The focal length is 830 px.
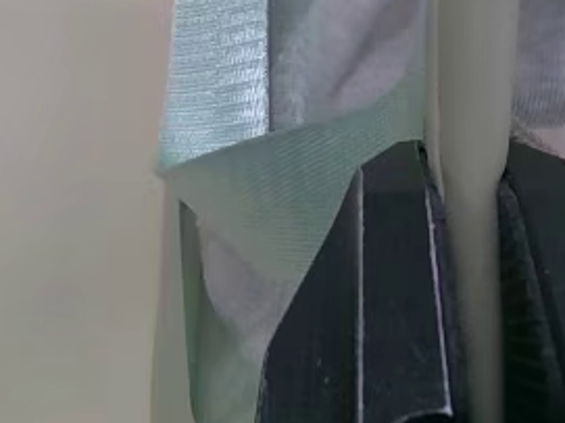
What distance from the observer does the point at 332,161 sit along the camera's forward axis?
112mm

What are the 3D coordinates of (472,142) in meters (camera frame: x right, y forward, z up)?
(0.018, 0.075, 0.006)

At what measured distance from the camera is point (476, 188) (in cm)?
7.4

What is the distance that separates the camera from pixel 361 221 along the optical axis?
0.071 meters

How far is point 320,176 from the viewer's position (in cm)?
11.6

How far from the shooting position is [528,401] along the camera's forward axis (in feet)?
0.211

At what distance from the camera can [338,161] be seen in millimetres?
110

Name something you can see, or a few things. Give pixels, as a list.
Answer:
- mint strap [222, 48]

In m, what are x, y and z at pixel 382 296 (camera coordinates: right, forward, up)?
(0.008, 0.065, -0.007)

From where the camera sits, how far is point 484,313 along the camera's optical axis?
7.2cm

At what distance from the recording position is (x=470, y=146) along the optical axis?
0.247ft
